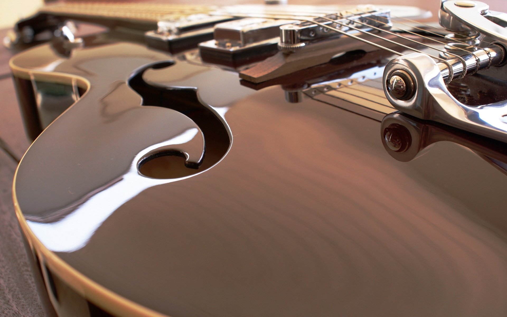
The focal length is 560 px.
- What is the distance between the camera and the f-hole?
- 14.2 inches
